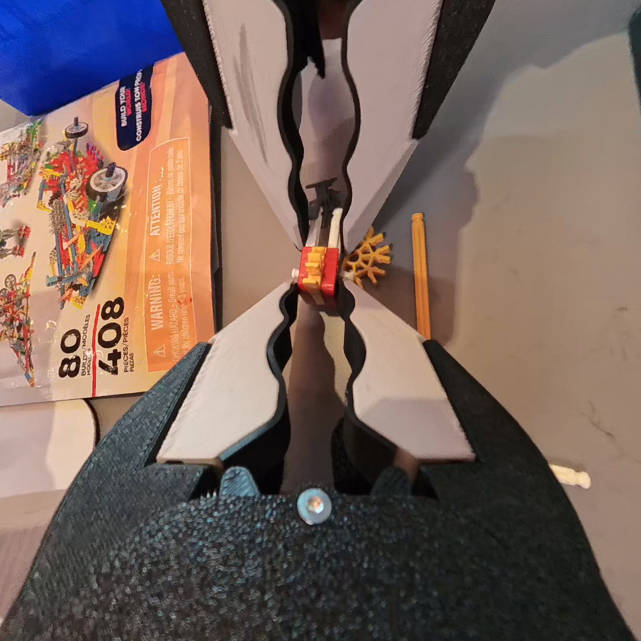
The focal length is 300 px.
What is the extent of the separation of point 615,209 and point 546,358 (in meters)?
0.078

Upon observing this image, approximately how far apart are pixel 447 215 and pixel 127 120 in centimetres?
23.5

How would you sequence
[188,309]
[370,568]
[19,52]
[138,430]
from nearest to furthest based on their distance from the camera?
[370,568] < [138,430] < [188,309] < [19,52]

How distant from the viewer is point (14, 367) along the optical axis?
20.9cm

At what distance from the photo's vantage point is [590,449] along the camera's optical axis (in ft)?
0.410

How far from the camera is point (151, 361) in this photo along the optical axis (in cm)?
17.5

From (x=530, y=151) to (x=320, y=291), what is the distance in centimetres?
13.3

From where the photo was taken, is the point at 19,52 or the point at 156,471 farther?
the point at 19,52

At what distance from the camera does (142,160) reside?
0.665 ft

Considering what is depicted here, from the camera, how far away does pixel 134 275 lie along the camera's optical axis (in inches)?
7.31

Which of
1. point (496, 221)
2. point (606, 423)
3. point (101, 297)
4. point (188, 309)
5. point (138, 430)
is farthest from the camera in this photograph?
point (101, 297)

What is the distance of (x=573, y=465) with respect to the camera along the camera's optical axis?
12.5cm

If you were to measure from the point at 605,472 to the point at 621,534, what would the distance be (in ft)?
0.071

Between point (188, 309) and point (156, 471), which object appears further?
point (188, 309)

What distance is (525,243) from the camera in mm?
146

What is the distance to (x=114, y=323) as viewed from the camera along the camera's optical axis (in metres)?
0.186

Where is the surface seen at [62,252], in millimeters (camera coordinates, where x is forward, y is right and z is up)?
(217, -189, 50)

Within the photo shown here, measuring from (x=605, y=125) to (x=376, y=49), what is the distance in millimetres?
140

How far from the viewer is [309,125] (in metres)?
0.191

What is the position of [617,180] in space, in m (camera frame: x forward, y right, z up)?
(0.141, 0.141, 0.067)

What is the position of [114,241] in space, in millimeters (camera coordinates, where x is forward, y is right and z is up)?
(199, -139, 53)

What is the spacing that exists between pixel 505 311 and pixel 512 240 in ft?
0.121

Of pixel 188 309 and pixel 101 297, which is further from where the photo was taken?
pixel 101 297
